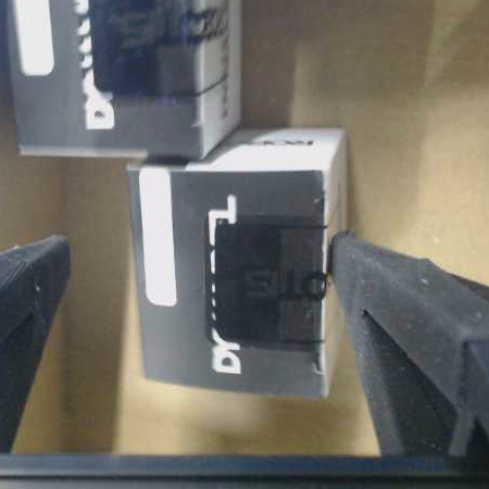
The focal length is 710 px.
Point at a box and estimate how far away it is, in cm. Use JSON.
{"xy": [236, 227], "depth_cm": 16.6}
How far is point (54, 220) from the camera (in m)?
0.227
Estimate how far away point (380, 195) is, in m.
0.211
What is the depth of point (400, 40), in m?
0.196
